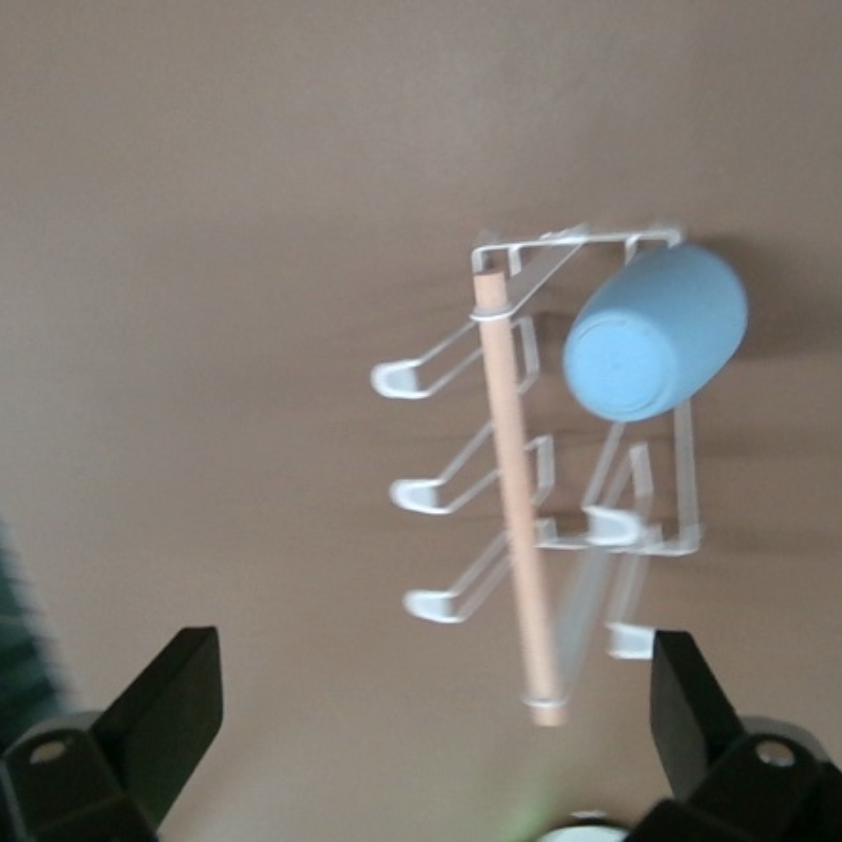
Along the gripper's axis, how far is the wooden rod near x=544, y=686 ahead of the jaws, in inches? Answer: approximately 9 in
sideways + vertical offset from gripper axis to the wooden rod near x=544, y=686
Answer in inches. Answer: 2 in right, 4 in down
